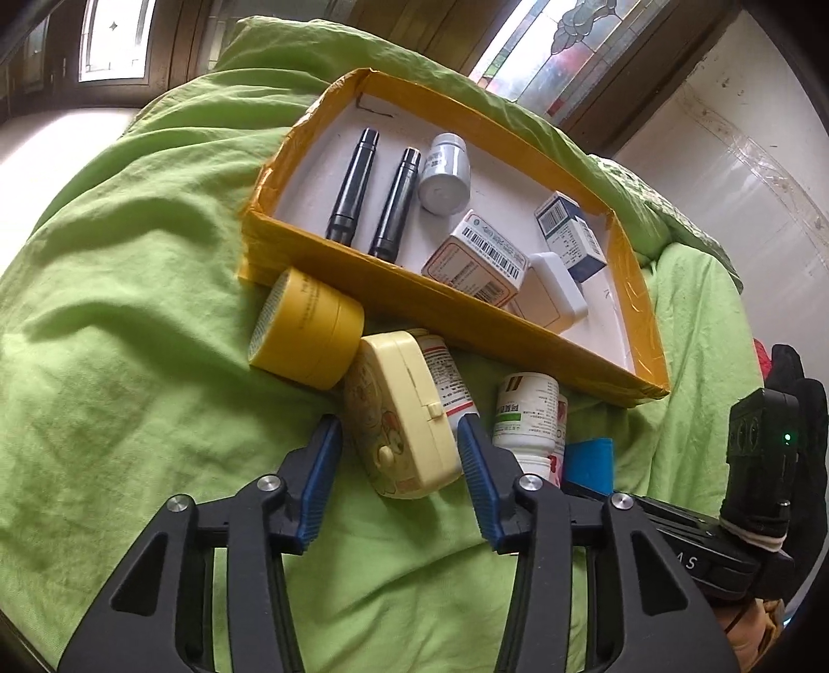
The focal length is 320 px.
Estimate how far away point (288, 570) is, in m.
0.09
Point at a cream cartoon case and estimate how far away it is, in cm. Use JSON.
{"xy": [402, 420], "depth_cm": 10.1}
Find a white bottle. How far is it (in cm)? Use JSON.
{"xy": [444, 174], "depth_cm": 17.6}
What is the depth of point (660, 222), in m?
0.35
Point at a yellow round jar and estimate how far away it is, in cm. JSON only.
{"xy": [306, 329], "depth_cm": 10.3}
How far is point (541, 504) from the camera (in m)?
0.07
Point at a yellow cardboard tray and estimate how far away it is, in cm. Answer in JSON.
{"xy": [446, 316], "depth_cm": 13.7}
